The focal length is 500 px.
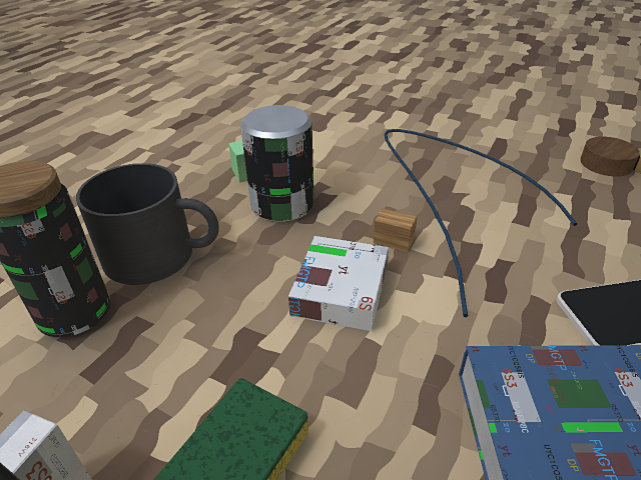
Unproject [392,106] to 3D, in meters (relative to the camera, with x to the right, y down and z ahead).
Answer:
(0.115, -0.214, 0.798)

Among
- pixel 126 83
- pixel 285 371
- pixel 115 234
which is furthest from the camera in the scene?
pixel 126 83

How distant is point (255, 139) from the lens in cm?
49.6

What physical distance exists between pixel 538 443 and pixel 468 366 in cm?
7.6

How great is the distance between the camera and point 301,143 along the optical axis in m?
0.51

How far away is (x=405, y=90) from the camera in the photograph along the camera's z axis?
848 mm

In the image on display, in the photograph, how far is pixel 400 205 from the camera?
58.1 centimetres

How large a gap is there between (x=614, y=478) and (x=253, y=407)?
22.8 centimetres

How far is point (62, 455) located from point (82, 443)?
0.07 meters

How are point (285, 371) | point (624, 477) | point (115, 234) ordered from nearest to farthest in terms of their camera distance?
1. point (624, 477)
2. point (285, 371)
3. point (115, 234)

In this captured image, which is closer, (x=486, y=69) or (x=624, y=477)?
(x=624, y=477)

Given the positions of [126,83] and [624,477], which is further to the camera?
[126,83]

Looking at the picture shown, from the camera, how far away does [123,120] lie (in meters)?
0.77

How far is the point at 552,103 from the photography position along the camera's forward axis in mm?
797

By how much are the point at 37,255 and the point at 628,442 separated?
0.42 meters

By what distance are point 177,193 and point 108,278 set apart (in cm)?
11.2

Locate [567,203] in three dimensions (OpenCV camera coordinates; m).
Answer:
(0.287, -0.042, 0.579)

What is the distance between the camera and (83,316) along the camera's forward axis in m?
0.42

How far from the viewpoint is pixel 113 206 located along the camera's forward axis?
513 millimetres

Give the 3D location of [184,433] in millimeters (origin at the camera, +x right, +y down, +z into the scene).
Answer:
(-98, 140, 361)

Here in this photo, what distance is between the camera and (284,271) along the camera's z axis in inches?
19.49

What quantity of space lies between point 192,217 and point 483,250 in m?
0.32
